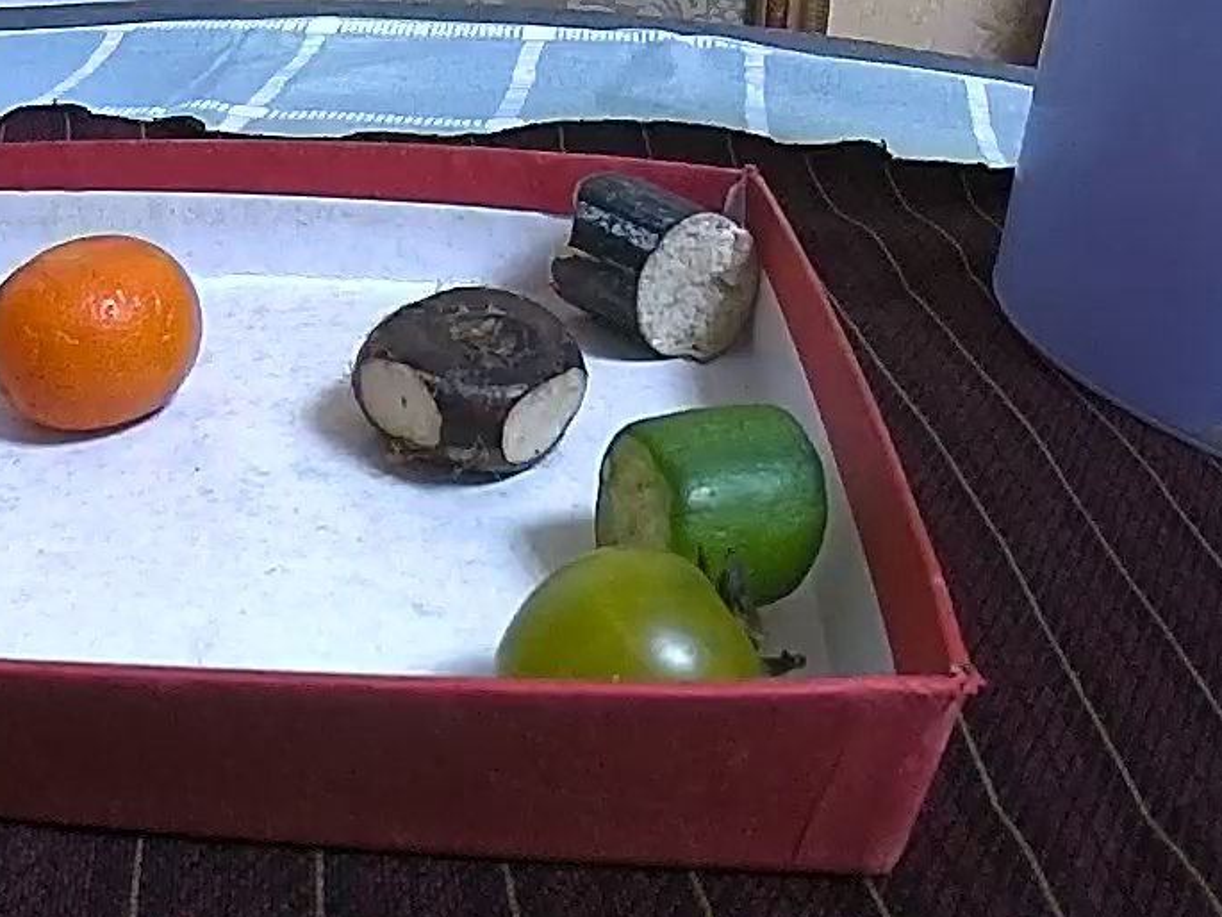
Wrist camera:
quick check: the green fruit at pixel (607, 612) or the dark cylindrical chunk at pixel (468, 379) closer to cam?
the green fruit
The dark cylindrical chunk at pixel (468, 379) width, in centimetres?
3.9 centimetres
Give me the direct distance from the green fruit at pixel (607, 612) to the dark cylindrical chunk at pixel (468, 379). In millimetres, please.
76 millimetres
